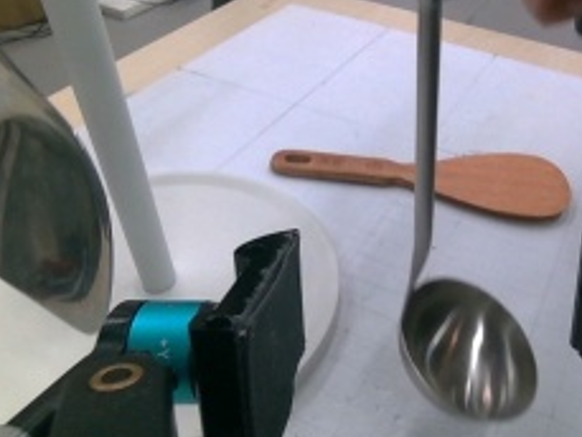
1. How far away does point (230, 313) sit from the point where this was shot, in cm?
7.7 cm.
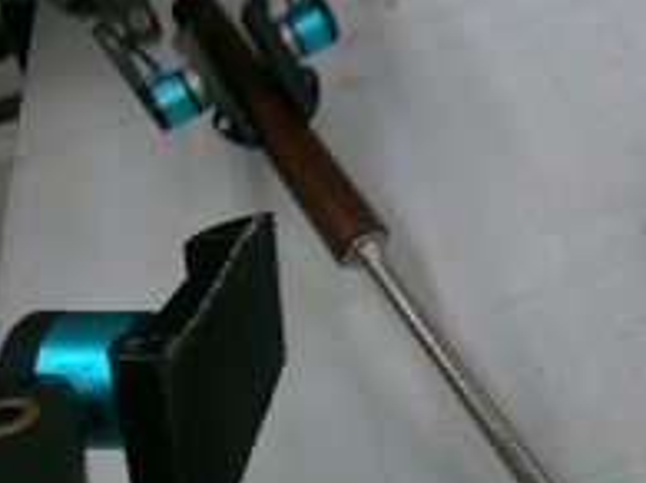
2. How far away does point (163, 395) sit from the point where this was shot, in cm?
7.2 cm.
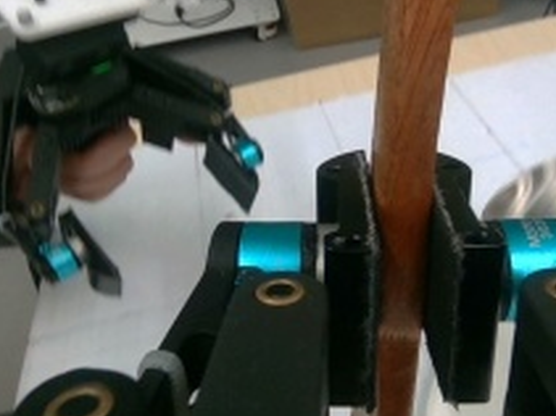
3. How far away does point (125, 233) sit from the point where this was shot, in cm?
46.7 cm.
